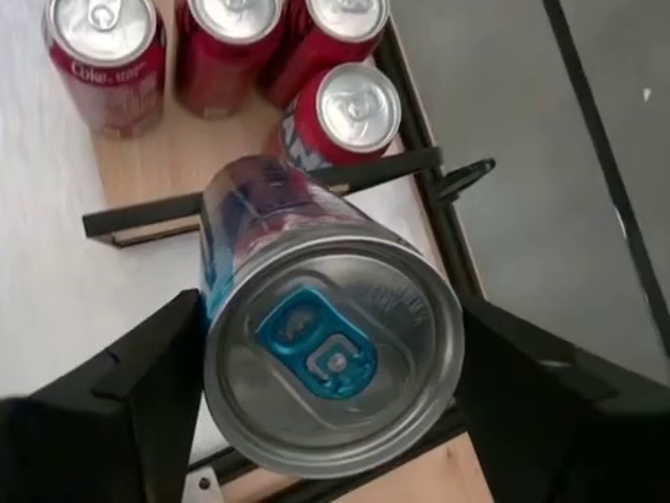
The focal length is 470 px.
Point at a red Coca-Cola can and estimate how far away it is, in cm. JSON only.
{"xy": [230, 31], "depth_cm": 26.7}
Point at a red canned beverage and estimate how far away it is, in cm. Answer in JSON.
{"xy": [335, 16], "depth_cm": 28.2}
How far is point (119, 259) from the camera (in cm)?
39.5
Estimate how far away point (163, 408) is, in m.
0.08
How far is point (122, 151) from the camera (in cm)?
35.9
